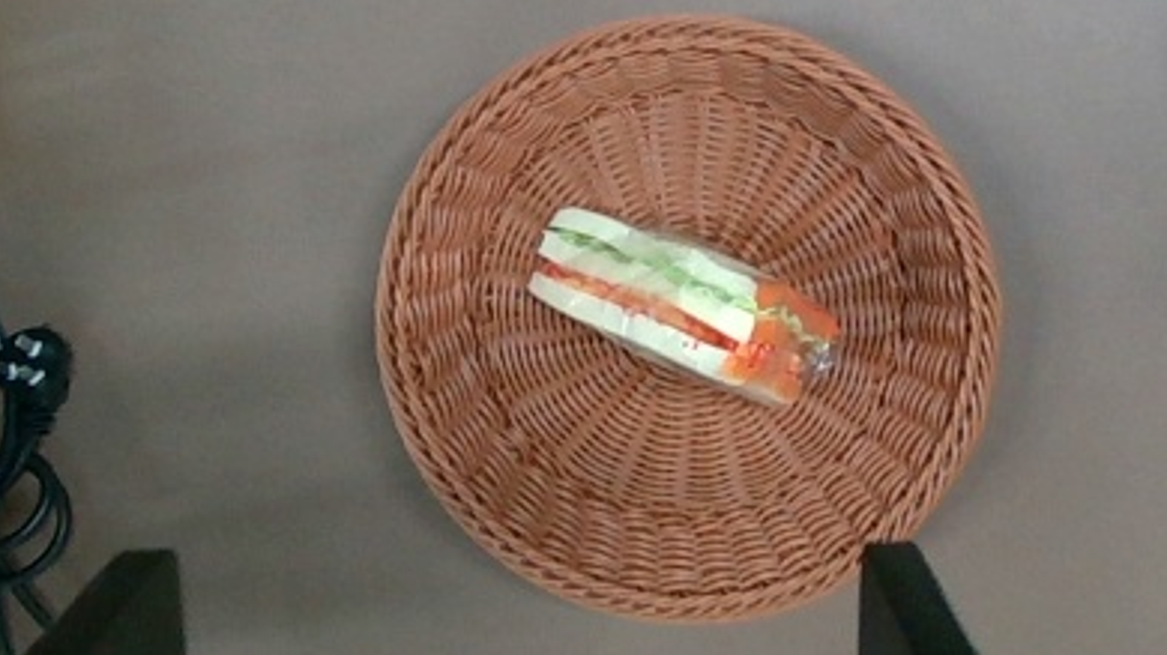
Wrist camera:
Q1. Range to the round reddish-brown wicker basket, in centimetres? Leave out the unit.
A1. 59.7

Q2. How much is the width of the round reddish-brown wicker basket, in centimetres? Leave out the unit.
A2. 29.1

